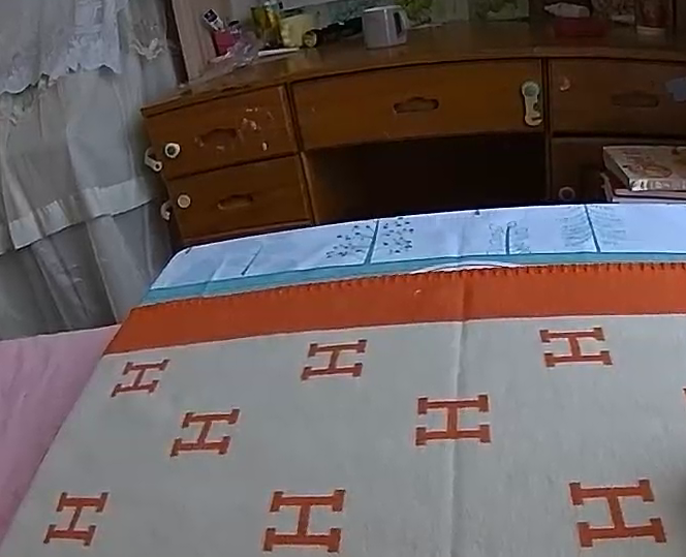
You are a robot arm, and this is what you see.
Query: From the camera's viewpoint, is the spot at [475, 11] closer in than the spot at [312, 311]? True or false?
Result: False
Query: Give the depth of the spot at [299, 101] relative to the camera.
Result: 1.28 metres
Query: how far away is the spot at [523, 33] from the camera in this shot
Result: 1.32 metres
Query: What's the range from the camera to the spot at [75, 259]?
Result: 1.46 metres
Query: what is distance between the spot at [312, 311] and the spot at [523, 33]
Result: 1.05 metres
